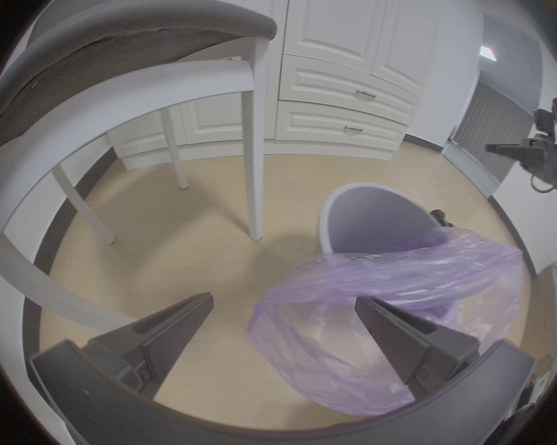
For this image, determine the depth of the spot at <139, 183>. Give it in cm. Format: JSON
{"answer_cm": 55.6}
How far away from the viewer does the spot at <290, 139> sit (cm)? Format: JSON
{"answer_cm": 69.7}
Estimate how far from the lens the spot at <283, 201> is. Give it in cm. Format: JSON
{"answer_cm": 53.9}
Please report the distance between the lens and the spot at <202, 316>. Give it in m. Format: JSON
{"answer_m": 0.080}
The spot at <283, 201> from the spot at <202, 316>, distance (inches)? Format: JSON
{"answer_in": 18.9}
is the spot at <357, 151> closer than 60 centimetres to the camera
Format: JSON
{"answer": false}
